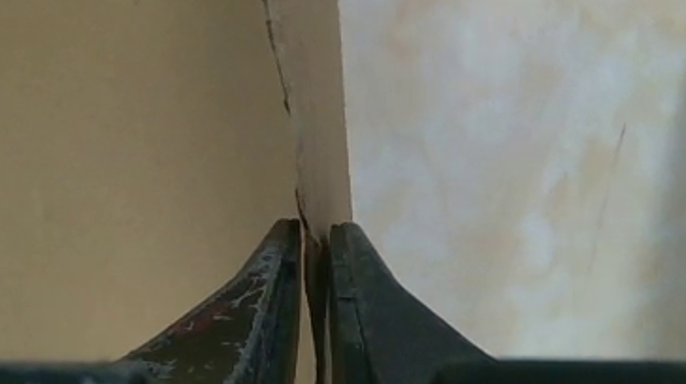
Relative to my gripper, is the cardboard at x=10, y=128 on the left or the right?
left
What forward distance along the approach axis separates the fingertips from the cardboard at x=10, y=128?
5.3 centimetres
